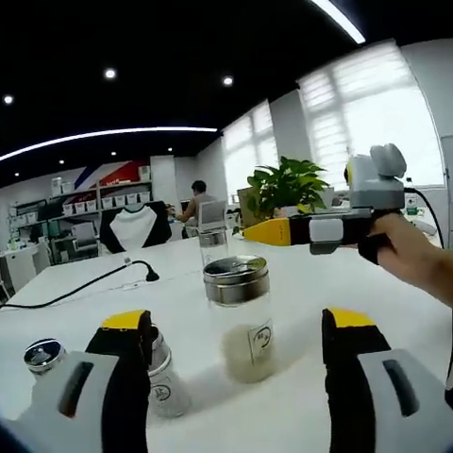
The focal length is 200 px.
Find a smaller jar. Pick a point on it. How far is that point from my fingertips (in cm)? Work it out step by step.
Where the fingertips would meet: at (234, 302), depth ≈ 12.4 cm
Smaller jar: at (211, 241), depth ≈ 36.6 cm
Ahead = object depth - fingertip depth = 36.6 - 12.4 = 24.2 cm
Right of the fingertips ≈ -4.7 cm
Down from the fingertips ≈ -2.2 cm
Straight-line distance = √(ahead² + right² + down²) = √(24.2² + (-4.7)² + (-2.2)²) = 24.8 cm
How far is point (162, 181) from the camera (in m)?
4.724
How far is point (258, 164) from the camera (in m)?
3.379
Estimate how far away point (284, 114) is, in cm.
259.9
